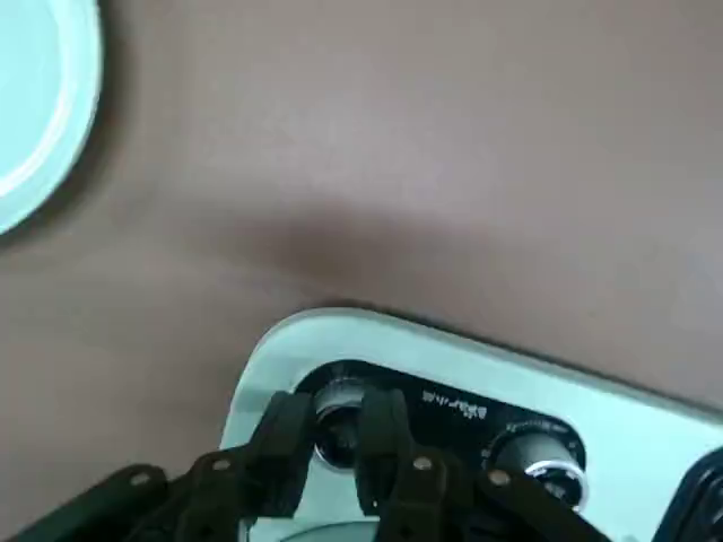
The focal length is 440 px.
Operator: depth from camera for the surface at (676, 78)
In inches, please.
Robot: 8.7 in
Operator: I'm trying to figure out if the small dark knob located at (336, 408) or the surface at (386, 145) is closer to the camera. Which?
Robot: the small dark knob located at (336, 408)
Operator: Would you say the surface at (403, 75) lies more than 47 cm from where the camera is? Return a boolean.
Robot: false
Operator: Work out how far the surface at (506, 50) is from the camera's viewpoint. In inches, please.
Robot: 8.5 in
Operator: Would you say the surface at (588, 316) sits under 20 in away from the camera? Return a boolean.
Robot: true
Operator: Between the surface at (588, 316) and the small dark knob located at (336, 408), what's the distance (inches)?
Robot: 6.1 in
